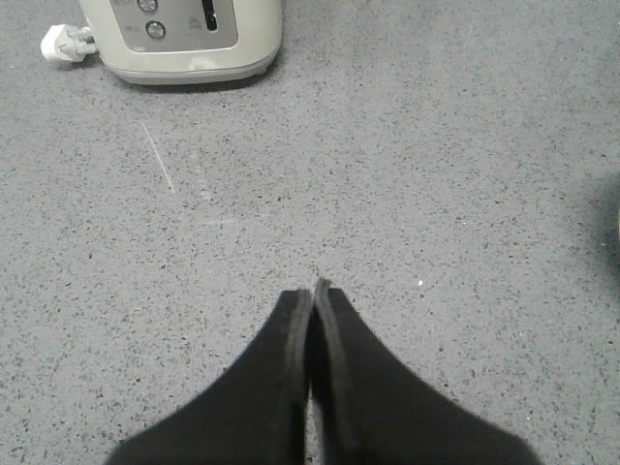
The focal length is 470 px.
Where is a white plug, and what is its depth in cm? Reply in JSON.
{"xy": [68, 43], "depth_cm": 40.5}
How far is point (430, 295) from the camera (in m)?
0.284
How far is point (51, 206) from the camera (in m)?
0.329
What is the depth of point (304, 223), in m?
0.318
